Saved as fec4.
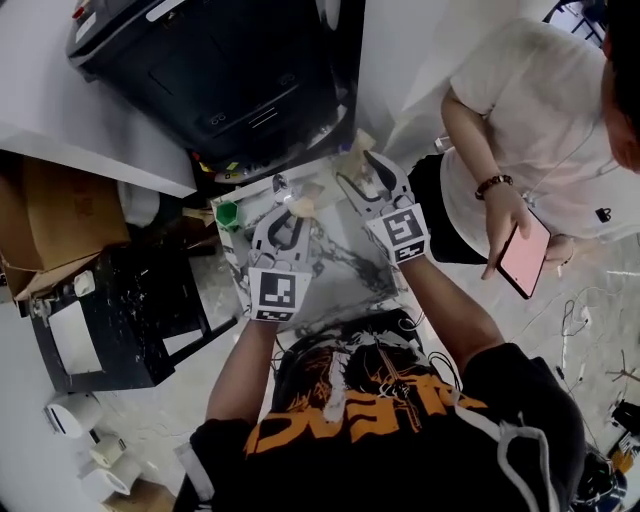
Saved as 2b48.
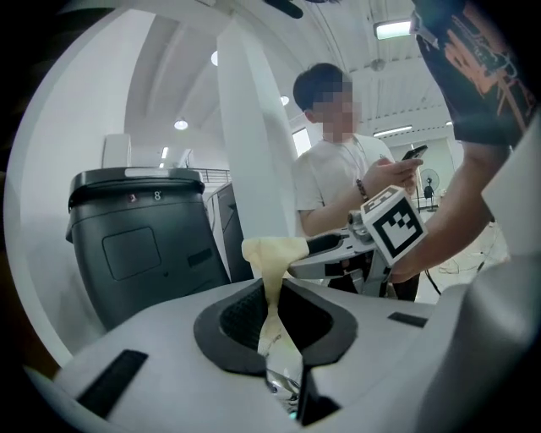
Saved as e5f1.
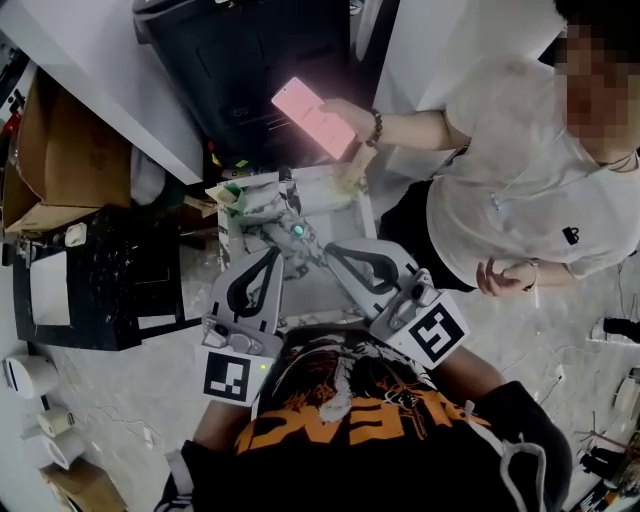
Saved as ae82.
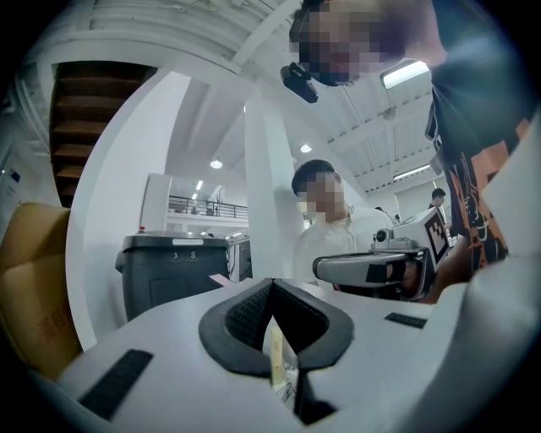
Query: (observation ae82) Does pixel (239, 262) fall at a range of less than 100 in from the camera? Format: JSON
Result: {"answer": true}
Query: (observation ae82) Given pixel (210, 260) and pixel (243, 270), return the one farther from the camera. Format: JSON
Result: {"answer": "pixel (243, 270)"}
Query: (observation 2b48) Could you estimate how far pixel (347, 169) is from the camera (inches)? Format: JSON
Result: {"answer_in": 15.1}
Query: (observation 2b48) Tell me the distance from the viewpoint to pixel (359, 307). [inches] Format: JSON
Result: {"answer_in": 2.1}
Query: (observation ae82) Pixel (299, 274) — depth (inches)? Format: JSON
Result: {"answer_in": 20.6}
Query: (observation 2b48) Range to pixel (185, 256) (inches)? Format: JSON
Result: {"answer_in": 15.4}
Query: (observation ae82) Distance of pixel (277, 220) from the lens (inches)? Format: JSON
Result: {"answer_in": 21.7}
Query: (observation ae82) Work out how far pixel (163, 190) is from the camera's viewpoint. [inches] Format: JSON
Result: {"answer_in": 48.5}
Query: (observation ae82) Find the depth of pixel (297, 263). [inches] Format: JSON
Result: {"answer_in": 21.5}
